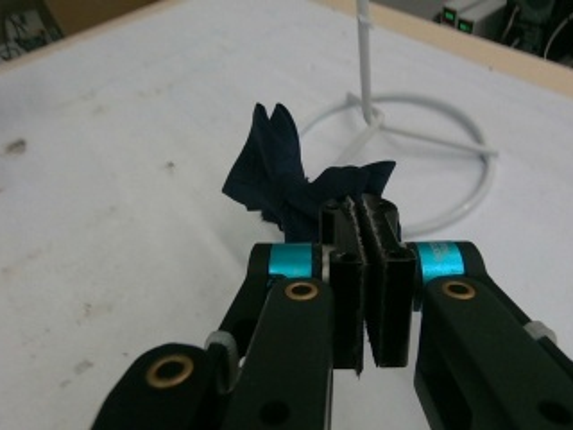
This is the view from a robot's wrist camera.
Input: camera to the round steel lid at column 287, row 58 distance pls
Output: Not in frame.
